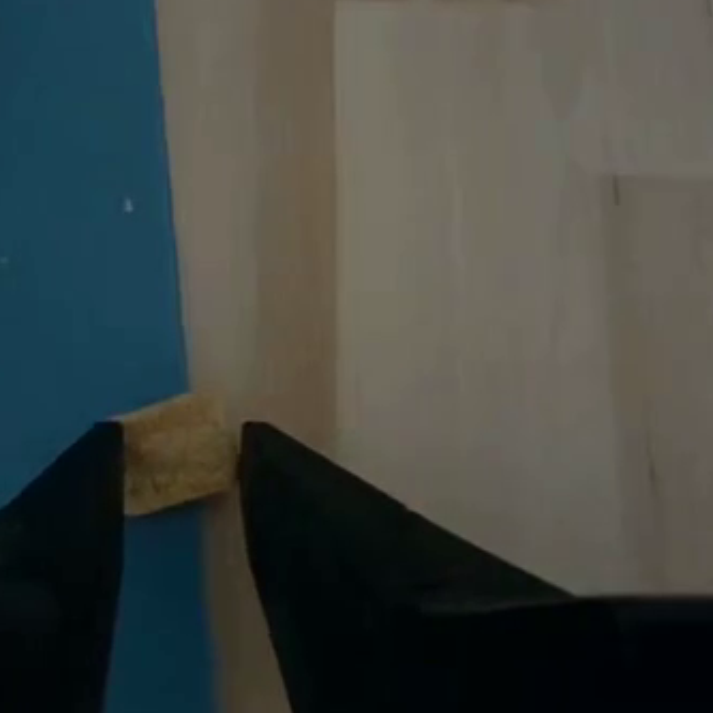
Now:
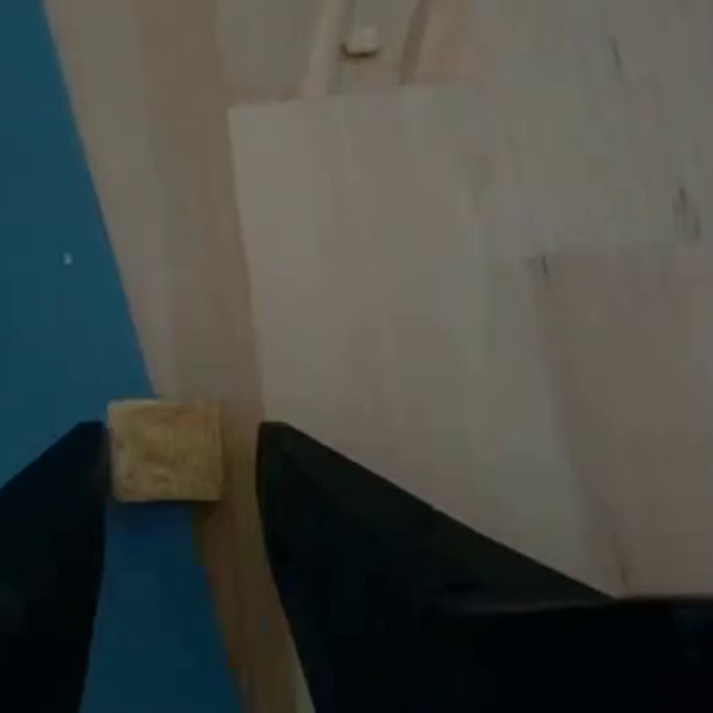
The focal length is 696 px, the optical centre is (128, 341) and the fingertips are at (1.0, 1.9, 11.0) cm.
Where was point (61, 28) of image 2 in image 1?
out of view
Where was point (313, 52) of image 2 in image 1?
out of view
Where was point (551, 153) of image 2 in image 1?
[635, 83]
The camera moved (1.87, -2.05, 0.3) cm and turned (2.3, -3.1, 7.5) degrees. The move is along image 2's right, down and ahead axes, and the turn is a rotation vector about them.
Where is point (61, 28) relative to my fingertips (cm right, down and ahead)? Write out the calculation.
In image 1: out of view, so can't triangulate
Depth by eye ≈ 12.7 cm
Right of the camera = (x - centre x) * depth / focal length = (61 - 128) * 12.7 / 696 = -1.2 cm
Down from the camera = (y - centre y) * depth / focal length = (28 - 341) * 12.7 / 696 = -5.7 cm
Offset = (right, down, depth) - fingertips = (-1.2, -5.7, 12.7) - (1.0, 1.9, 11.0) = (-2.2, -7.6, 1.7) cm
If I closed now, would that point be between the fingertips? no
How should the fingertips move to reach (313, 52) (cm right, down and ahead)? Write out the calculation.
In image 1: out of view, so can't triangulate
Depth by eye ≈ 12.2 cm
Right of the camera = (x - centre x) * depth / focal length = (313 - 128) * 12.2 / 696 = 3.2 cm
Down from the camera = (y - centre y) * depth / focal length = (52 - 341) * 12.2 / 696 = -5.1 cm
Offset = (right, down, depth) - fingertips = (3.2, -5.1, 12.2) - (1.0, 1.9, 11.0) = (2.2, -7.0, 1.2) cm
If I closed now, would that point be between the fingertips? no
